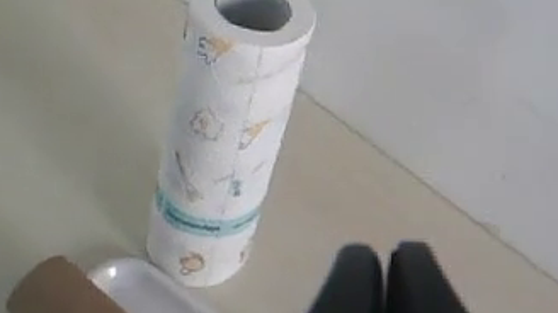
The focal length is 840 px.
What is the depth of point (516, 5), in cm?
67.1
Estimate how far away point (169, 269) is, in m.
0.654
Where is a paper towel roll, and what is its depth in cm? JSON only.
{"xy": [250, 21], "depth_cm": 56.8}
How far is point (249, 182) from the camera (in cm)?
60.1
